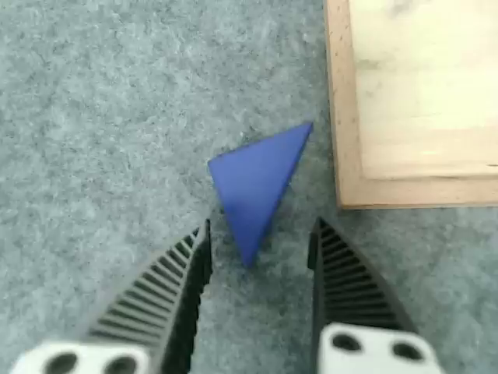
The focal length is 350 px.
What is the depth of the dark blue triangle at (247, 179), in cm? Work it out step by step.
Physical size ≈ 2.9 cm
Edges: (208, 162), (283, 195)
Apparent size = √((283 - 208)² + (195 - 162)²) = 82 px
Distance from the camera = focal length × physical size / apparent size = 350 × 2.9 / 82 = 12.4 cm
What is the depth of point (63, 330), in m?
0.129
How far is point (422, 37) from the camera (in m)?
0.137
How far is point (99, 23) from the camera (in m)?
0.141
